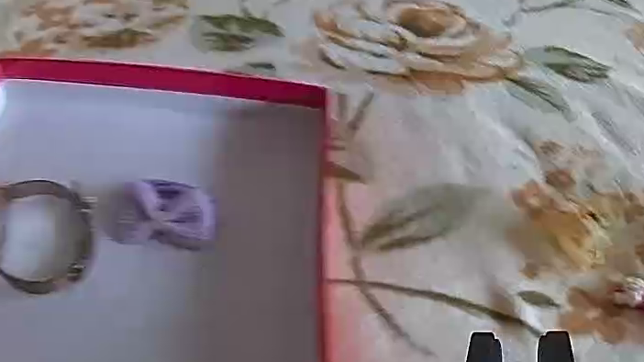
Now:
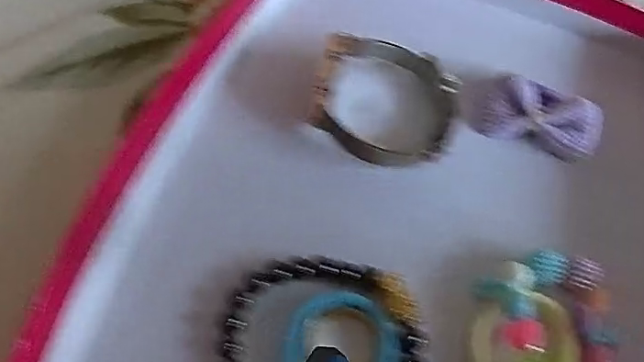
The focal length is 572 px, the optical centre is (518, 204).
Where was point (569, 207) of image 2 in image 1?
[193, 295]
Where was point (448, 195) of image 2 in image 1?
[92, 308]
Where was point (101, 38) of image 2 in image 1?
out of view
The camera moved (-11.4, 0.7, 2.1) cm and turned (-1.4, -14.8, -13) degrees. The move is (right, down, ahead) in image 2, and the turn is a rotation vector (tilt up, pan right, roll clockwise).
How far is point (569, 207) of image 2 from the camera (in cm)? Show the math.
In image 1: (193, 295)
Lens distortion: too large to triangulate
Depth ≈ 24.3 cm
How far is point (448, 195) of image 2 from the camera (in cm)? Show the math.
In image 1: (92, 308)
Lens distortion: too large to triangulate
Depth ≈ 22.8 cm
